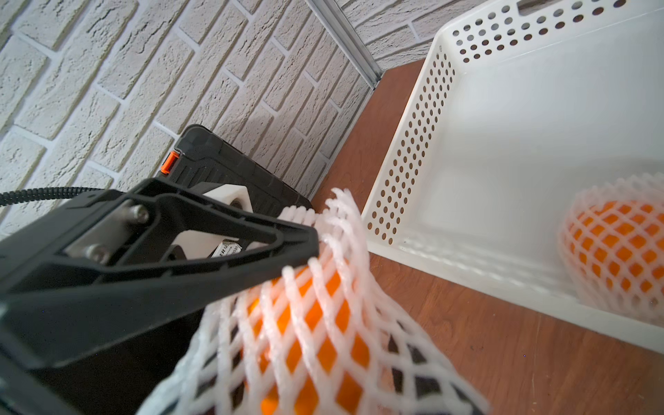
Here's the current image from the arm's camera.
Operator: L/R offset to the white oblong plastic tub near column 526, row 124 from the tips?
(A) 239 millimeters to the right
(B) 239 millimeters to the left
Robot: (A)
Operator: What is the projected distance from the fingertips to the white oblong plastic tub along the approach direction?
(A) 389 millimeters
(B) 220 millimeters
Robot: (B)
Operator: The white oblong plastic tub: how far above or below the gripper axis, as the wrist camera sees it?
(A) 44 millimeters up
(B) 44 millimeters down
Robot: (A)
